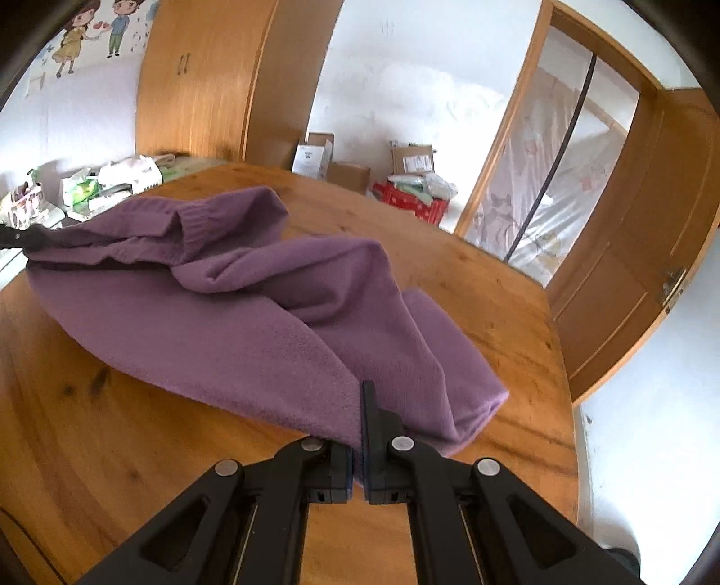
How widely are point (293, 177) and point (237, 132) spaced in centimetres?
60.7

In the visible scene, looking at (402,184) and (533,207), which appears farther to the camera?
(533,207)

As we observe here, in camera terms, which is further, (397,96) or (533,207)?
(533,207)

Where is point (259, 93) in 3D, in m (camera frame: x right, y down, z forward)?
(-0.368, -0.853, 0.763)

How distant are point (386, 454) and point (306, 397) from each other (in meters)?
0.04

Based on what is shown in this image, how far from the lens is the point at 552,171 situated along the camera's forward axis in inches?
47.75

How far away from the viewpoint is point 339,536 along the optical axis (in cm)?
13.5

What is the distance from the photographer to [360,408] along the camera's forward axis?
9.6 cm

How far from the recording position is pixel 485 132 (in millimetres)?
1035

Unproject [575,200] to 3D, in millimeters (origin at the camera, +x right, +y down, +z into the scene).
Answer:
(1415, -754, 1262)

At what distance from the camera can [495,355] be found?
0.29m

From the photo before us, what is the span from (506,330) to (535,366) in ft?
0.21

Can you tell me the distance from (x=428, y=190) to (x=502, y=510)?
126.4 cm

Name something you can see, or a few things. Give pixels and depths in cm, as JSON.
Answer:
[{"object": "crate", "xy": [411, 203], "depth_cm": 113.1}]

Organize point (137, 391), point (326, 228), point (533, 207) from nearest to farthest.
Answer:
1. point (137, 391)
2. point (326, 228)
3. point (533, 207)

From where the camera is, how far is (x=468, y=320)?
0.33 metres

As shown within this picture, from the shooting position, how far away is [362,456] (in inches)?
3.14

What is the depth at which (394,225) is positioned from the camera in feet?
1.54
